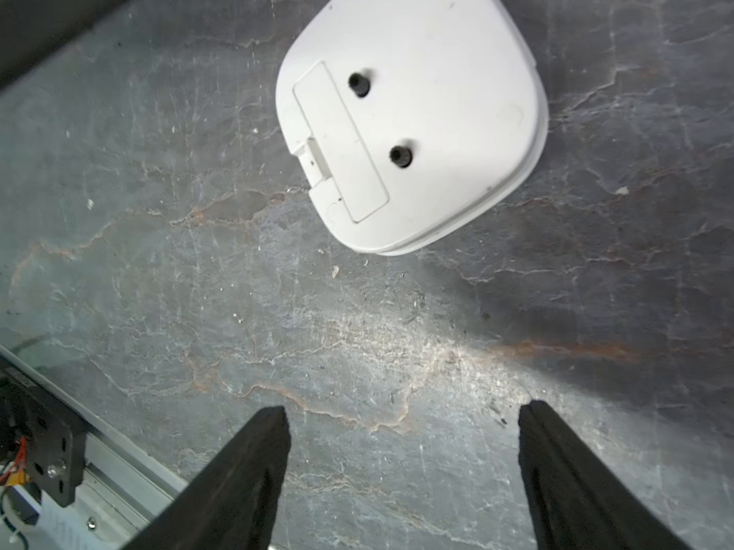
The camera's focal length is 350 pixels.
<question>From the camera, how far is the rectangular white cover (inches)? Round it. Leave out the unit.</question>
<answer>5</answer>
